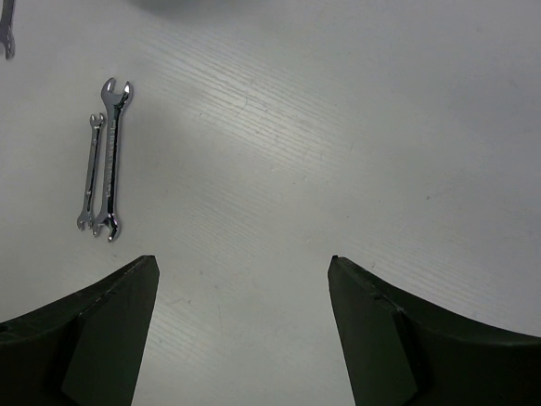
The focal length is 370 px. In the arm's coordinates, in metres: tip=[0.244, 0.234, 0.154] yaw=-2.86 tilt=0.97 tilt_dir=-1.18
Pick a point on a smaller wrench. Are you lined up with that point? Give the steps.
Smaller wrench: at (91, 171)
Going straight down, the gripper lands at: (274, 258)
Error right in the picture ≈ -0.166 m
Error up in the picture ≈ 0.079 m
Picture right, in the arm's axes = (cos(yaw), sin(yaw)) = (cos(-2.86), sin(-2.86)) = (-0.961, -0.278)
Picture up, in the arm's axes = (-sin(yaw), cos(yaw)) = (0.278, -0.961)
Move = error right × picture right + error up × picture up = -0.166 × (-0.961, -0.278) + 0.079 × (0.278, -0.961) = (0.181, -0.030) m
New position = tip + move = (0.244, 0.234) + (0.181, -0.030) = (0.425, 0.204) m
Length of the move = √(0.181² + (-0.030)²) = 0.183 m
Lined up (within 0.02 m)? 0.183 ≥ 0.02, so no
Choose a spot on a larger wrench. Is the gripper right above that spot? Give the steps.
Larger wrench: at (112, 159)
Going straight down, the gripper lands at: (274, 258)
Error right in the picture ≈ -0.145 m
Error up in the picture ≈ 0.089 m
Picture right, in the arm's axes = (cos(yaw), sin(yaw)) = (cos(-2.86), sin(-2.86)) = (-0.961, -0.278)
Picture up, in the arm's axes = (-sin(yaw), cos(yaw)) = (0.278, -0.961)
Move = error right × picture right + error up × picture up = -0.145 × (-0.961, -0.278) + 0.089 × (0.278, -0.961) = (0.164, -0.045) m
New position = tip + move = (0.244, 0.234) + (0.164, -0.045) = (0.408, 0.189) m
Length of the move = √(0.164² + (-0.045)²) = 0.170 m
Lined up (within 0.02 m)? 0.170 ≥ 0.02, so no
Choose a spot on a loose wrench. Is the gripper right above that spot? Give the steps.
Loose wrench: at (6, 33)
Going straight down, the gripper lands at: (274, 258)
Error right in the picture ≈ -0.268 m
Error up in the picture ≈ 0.225 m
Picture right, in the arm's axes = (cos(yaw), sin(yaw)) = (cos(-2.86), sin(-2.86)) = (-0.961, -0.278)
Picture up, in the arm's axes = (-sin(yaw), cos(yaw)) = (0.278, -0.961)
Move = error right × picture right + error up × picture up = -0.268 × (-0.961, -0.278) + 0.225 × (0.278, -0.961) = (0.320, -0.142) m
New position = tip + move = (0.244, 0.234) + (0.320, -0.142) = (0.564, 0.092) m
Length of the move = √(0.320² + (-0.142)²) = 0.350 m
Lined up (within 0.02 m)? 0.350 ≥ 0.02, so no
